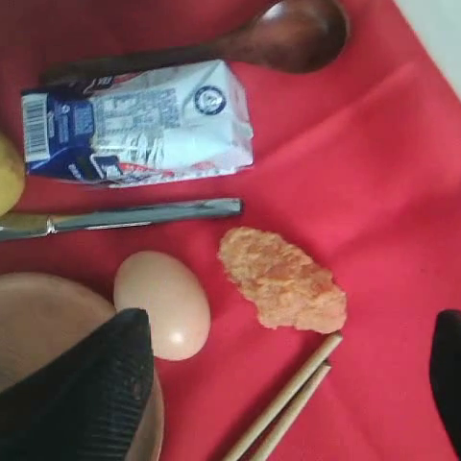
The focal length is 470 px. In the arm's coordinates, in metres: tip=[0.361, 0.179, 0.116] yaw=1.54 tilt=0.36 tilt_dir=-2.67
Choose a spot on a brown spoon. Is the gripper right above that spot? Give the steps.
Brown spoon: pixel (297, 36)
Going straight down, the gripper lands at: (331, 269)
Offset right in the picture ≈ -0.022 m
Offset up in the picture ≈ 0.119 m
Picture right, in the arm's axes = (cos(yaw), sin(yaw)) = (cos(1.54), sin(1.54)) = (0.031, 1.000)
Picture up, in the arm's axes = (-sin(yaw), cos(yaw)) = (-1.000, 0.031)
Move = offset right * picture right + offset up * picture up = -0.022 * (0.031, 1.000) + 0.119 * (-1.000, 0.031) = (-0.120, -0.018) m
Goal = tip + move = (0.361, 0.179) + (-0.120, -0.018) = (0.241, 0.161) m
Distance to move = sqrt((-0.120)^2 + (-0.018)^2) = 0.121 m
Lined up (within 0.02 m)? 0.121 >= 0.02, so no
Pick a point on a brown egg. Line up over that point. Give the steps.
Brown egg: pixel (154, 282)
Going straight down, the gripper lands at: (331, 269)
Offset right in the picture ≈ -0.083 m
Offset up in the picture ≈ -0.007 m
Picture right, in the arm's axes = (cos(yaw), sin(yaw)) = (cos(1.54), sin(1.54)) = (0.031, 1.000)
Picture up, in the arm's axes = (-sin(yaw), cos(yaw)) = (-1.000, 0.031)
Move = offset right * picture right + offset up * picture up = -0.083 * (0.031, 1.000) + (-0.007) * (-1.000, 0.031) = (0.004, -0.083) m
Goal = tip + move = (0.361, 0.179) + (0.004, -0.083) = (0.365, 0.096) m
Distance to move = sqrt(0.004^2 + (-0.083)^2) = 0.083 m
Lined up before the move (within 0.02 m)? 0.083 >= 0.02, so no
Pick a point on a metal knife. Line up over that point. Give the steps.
Metal knife: pixel (13, 226)
Going straight down, the gripper lands at: (331, 269)
Offset right in the picture ≈ -0.181 m
Offset up in the picture ≈ 0.015 m
Picture right, in the arm's axes = (cos(yaw), sin(yaw)) = (cos(1.54), sin(1.54)) = (0.031, 1.000)
Picture up, in the arm's axes = (-sin(yaw), cos(yaw)) = (-1.000, 0.031)
Move = offset right * picture right + offset up * picture up = -0.181 * (0.031, 1.000) + 0.015 * (-1.000, 0.031) = (-0.021, -0.181) m
Goal = tip + move = (0.361, 0.179) + (-0.021, -0.181) = (0.340, -0.002) m
Distance to move = sqrt((-0.021)^2 + (-0.181)^2) = 0.182 m
Lined up before the move (within 0.02 m)? 0.182 >= 0.02, so no
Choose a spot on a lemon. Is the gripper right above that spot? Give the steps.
Lemon: pixel (5, 170)
Going straight down, the gripper lands at: (331, 269)
Offset right in the picture ≈ -0.170 m
Offset up in the picture ≈ 0.047 m
Picture right, in the arm's axes = (cos(yaw), sin(yaw)) = (cos(1.54), sin(1.54)) = (0.031, 1.000)
Picture up, in the arm's axes = (-sin(yaw), cos(yaw)) = (-1.000, 0.031)
Move = offset right * picture right + offset up * picture up = -0.170 * (0.031, 1.000) + 0.047 * (-1.000, 0.031) = (-0.052, -0.169) m
Goal = tip + move = (0.361, 0.179) + (-0.052, -0.169) = (0.309, 0.010) m
Distance to move = sqrt((-0.052)^2 + (-0.169)^2) = 0.177 m
Lined up (within 0.02 m)? 0.177 >= 0.02, so no
